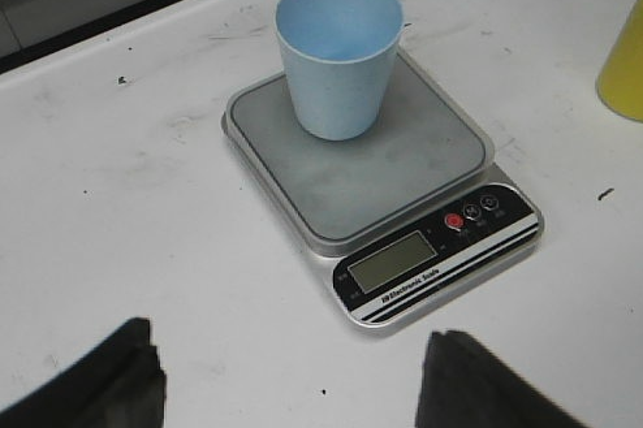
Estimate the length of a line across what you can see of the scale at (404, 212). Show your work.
Actual span: about 14.3 cm
Opposite edges: (293, 231), (467, 118)
Apparent span = sqrt((467 - 293)^2 + (231 - 118)^2) = 207 px
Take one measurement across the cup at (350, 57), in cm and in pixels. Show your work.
Actual span: about 6.5 cm
Opposite edges: (281, 57), (395, 57)
Apparent span = 395 - 281 = 114 px
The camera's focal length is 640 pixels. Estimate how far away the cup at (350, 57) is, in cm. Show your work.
Distance = focal length * actual span / apparent span = 640 * 6.5 / 114 = 36.5 cm
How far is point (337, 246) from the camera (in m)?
0.389
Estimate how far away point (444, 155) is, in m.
0.419
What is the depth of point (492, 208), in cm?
41.3
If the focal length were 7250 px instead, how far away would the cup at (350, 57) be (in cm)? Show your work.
Distance = focal length * actual span / apparent span = 7250 * 6.5 / 114 = 413.4 cm
